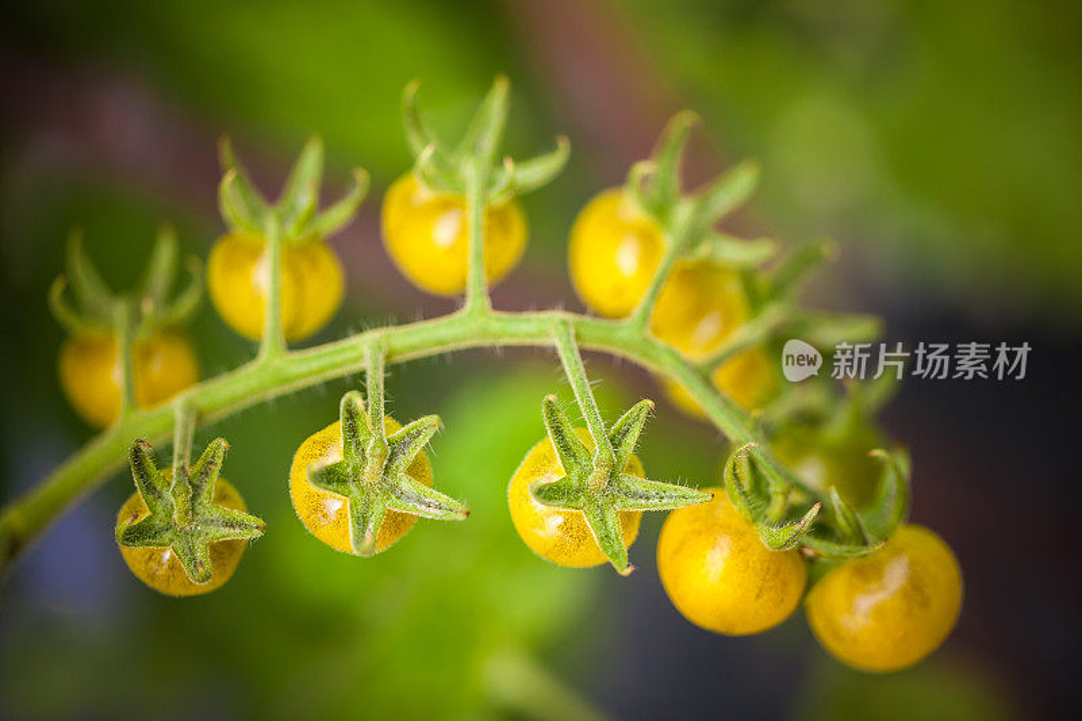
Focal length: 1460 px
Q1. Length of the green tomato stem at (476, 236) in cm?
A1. It measures roughly 1.4 cm.

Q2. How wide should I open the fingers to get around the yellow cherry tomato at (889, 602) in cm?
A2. Probably around 1.5 cm.

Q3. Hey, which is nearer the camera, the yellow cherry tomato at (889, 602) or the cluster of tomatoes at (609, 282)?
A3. Looks like the yellow cherry tomato.

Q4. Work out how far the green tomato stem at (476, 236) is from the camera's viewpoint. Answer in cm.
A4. Close to 13.4 cm.

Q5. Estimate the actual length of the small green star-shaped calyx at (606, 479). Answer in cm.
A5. Best guess, 1.5 cm.

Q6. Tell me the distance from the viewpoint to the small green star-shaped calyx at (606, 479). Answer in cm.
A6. The small green star-shaped calyx at (606, 479) sits about 11.8 cm away.

